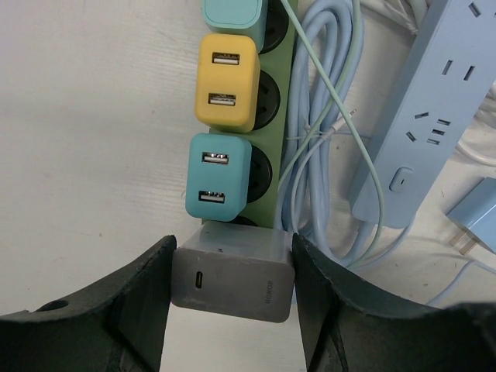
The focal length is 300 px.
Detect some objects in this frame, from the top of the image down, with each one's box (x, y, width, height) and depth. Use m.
green power strip: [230, 0, 65, 228], 0.177 m
light blue power strip: [350, 0, 146, 229], 0.165 m
light blue cable: [274, 0, 89, 266], 0.210 m
yellow usb charger: [195, 33, 65, 100], 0.136 m
teal usb charger: [185, 133, 67, 89], 0.141 m
white cable: [456, 140, 40, 27], 0.212 m
blue power plug: [447, 177, 49, 77], 0.219 m
light blue cable: [350, 222, 64, 48], 0.247 m
light blue cable: [349, 222, 26, 42], 0.233 m
light blue cable: [426, 260, 70, 46], 0.259 m

